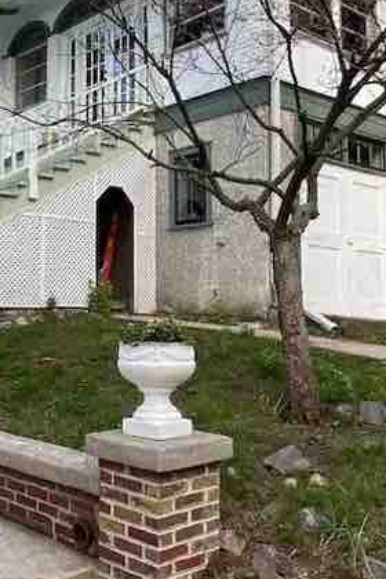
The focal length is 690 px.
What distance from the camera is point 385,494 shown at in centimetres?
349

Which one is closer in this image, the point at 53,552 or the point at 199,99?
the point at 53,552

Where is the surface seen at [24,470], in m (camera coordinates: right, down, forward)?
(-0.91, 0.97, 3.69)

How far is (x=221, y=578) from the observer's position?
3.05 metres

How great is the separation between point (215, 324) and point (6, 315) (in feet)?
8.37

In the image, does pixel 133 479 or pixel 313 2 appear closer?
pixel 133 479

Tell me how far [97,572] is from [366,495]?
4.31 ft

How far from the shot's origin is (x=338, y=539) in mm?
3168

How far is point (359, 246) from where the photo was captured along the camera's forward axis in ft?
34.5

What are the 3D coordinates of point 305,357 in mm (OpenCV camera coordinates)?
(721, 438, 4711)

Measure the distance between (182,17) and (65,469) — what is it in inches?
174

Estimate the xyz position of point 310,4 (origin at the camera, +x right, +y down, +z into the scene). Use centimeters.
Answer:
(93, -228, 553)

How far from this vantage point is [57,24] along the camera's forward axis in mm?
12407

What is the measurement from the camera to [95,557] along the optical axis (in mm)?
3303

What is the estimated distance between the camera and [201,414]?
4631 millimetres

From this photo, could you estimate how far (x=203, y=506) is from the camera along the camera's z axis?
3.06 m

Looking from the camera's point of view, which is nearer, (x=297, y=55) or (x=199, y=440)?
(x=199, y=440)

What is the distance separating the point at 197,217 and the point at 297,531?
713cm

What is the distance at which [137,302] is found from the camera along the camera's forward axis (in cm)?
1027

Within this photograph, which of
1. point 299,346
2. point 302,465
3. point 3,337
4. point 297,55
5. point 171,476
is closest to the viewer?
point 171,476

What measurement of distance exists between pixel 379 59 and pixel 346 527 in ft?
8.03

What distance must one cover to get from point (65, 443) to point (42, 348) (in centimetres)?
251

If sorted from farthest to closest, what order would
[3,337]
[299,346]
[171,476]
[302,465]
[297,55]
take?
1. [297,55]
2. [3,337]
3. [299,346]
4. [302,465]
5. [171,476]
